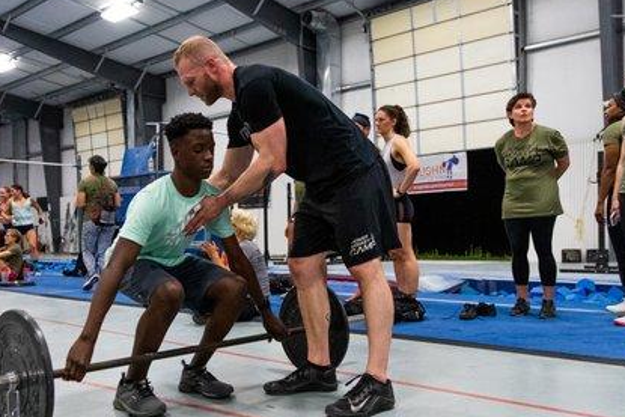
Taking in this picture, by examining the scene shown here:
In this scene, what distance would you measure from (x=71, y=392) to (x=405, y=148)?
2311 millimetres

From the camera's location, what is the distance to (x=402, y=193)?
11.9 feet

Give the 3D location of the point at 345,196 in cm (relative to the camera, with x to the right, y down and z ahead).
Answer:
(10, -4, 195)

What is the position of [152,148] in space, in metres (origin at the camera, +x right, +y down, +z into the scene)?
(-2.04, -0.77, 7.76)

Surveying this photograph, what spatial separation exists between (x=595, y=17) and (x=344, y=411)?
845 cm

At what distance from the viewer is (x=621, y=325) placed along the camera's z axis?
3.28 m

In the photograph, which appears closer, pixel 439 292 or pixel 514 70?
pixel 439 292

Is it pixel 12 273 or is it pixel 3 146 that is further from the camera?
pixel 3 146

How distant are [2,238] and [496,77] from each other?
7272 millimetres

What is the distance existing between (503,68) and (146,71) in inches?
315

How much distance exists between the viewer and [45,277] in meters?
7.69

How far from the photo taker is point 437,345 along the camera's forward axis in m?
2.94

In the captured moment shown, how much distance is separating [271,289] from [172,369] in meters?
2.59

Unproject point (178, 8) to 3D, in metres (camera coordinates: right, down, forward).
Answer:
(-2.39, -3.56, 10.99)

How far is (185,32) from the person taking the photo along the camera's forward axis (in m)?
11.8

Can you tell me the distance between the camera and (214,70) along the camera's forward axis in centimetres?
191

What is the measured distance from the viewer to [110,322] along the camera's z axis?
378 cm

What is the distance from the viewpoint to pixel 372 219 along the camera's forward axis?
1.95 meters

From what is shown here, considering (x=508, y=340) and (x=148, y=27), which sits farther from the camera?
(x=148, y=27)

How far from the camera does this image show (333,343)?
87.5 inches

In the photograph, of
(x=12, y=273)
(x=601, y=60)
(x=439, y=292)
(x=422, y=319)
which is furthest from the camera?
(x=601, y=60)

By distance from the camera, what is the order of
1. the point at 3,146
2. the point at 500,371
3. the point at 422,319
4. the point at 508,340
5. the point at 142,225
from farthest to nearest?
the point at 3,146, the point at 422,319, the point at 508,340, the point at 500,371, the point at 142,225

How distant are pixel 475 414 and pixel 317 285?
638 mm
